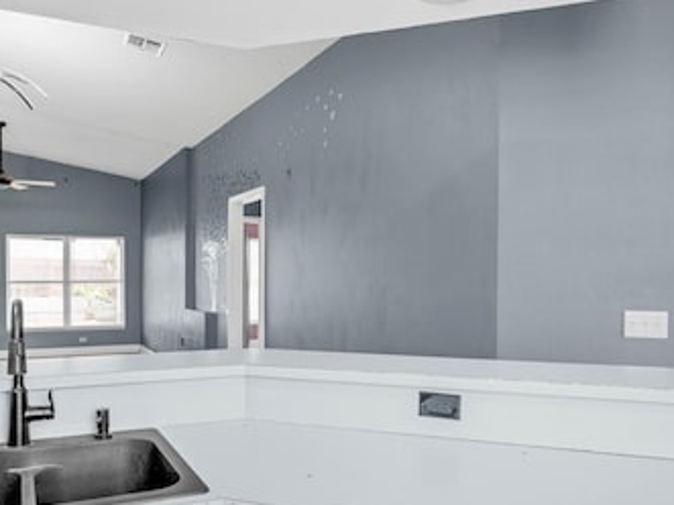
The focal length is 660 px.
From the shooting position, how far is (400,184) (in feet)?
11.6

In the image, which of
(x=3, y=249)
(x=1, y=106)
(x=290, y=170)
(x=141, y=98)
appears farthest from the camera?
(x=3, y=249)

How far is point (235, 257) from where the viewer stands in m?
6.40

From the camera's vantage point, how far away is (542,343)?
2.87 m

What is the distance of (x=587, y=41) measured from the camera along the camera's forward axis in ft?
9.45

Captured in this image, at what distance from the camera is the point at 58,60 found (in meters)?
5.20

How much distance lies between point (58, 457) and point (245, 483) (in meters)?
0.54

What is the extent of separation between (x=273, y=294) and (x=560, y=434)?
3.59 meters

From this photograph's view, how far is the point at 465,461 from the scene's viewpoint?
157 centimetres

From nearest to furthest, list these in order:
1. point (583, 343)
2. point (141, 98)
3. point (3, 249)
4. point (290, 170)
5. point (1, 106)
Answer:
1. point (583, 343)
2. point (290, 170)
3. point (141, 98)
4. point (1, 106)
5. point (3, 249)

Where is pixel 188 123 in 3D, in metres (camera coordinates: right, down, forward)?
(-1.54, -1.32, 6.79)

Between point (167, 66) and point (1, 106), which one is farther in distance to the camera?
point (1, 106)

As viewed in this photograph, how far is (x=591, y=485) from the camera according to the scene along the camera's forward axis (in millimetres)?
1424

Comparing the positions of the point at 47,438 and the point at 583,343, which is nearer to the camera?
the point at 47,438

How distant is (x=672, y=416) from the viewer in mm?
1627

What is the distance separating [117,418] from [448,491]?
0.93 metres

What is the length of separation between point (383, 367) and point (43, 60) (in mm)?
4567

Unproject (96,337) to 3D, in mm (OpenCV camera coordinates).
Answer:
(-4035, 1422, 10779)

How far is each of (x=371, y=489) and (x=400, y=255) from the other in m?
2.21

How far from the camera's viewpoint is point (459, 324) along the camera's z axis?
3.10m

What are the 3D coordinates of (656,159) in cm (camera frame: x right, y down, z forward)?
(129, -37, 281)

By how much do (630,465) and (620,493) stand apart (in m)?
0.21
